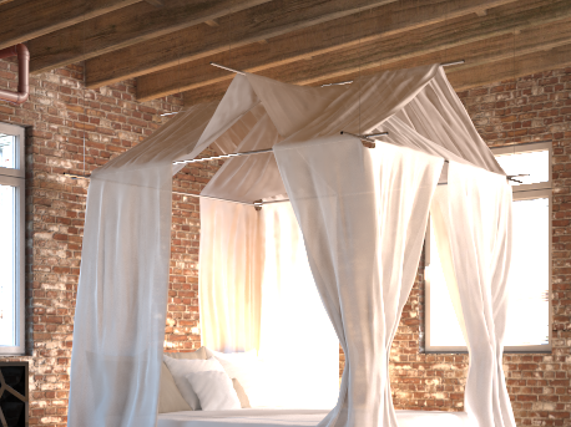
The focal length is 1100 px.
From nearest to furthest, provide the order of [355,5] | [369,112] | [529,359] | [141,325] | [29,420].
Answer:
[369,112], [141,325], [355,5], [29,420], [529,359]

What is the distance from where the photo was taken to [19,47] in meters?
8.35

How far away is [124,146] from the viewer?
9.60 meters

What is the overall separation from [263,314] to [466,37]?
2656 millimetres

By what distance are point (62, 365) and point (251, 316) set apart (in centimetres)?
156

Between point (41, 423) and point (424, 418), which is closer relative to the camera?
point (424, 418)

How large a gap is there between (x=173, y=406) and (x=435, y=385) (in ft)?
10.2

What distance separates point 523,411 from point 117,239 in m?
3.97

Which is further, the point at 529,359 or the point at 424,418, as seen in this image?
the point at 529,359

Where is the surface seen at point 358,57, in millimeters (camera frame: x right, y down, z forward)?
(584, -1241, 9077)

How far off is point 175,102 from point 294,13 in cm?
242

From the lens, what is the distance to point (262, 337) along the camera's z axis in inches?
349

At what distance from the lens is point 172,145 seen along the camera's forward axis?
24.2 ft

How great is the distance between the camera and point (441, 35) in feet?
28.3

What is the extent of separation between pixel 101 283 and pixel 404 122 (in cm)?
227

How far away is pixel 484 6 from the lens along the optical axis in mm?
7764

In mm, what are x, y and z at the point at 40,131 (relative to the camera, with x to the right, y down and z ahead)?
(-1932, -633, 8879)

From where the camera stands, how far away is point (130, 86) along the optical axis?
9.72m

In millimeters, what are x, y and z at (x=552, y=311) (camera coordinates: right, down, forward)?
(2234, 819, 9092)

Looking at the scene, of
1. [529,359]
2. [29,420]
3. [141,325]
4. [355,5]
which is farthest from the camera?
[529,359]

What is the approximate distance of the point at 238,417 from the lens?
683cm

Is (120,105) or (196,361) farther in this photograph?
(120,105)

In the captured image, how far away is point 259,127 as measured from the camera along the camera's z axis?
314 inches
